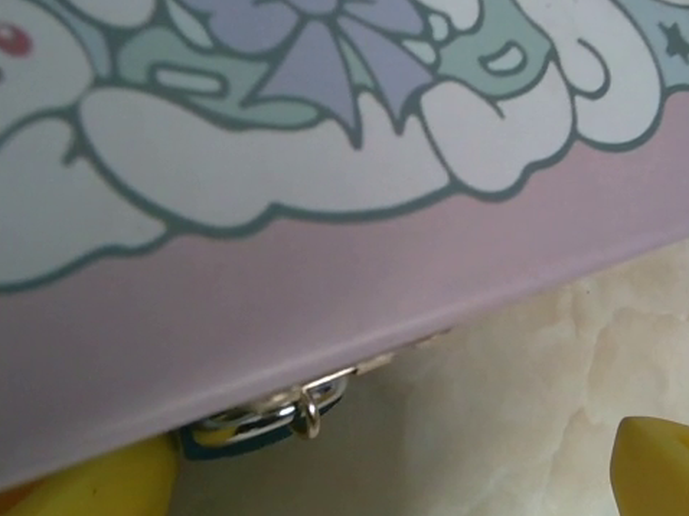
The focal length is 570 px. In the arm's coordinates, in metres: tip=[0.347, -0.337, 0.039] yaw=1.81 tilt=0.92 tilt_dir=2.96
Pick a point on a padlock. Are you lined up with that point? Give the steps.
Padlock: pixel (234, 430)
Where the gripper would land, going straight down: (341, 442)
Error right in the image ~ -0.025 m
Error up in the image ~ 0.001 m
Image right, in the arm's axes = (cos(yaw), sin(yaw)) = (cos(1.81), sin(1.81)) = (-0.237, 0.972)
Image up, in the arm's axes = (-sin(yaw), cos(yaw)) = (-0.972, -0.237)
Move = error right * image right + error up * image up = -0.025 * (-0.237, 0.972) + 0.001 * (-0.972, -0.237) = (0.005, -0.025) m
New position = tip + move = (0.347, -0.337) + (0.005, -0.025) = (0.352, -0.362) m
Length of the move = sqrt(0.005**2 + (-0.025)**2) = 0.025 m
Lined up (within 0.02 m)? 0.025 >= 0.02, so no
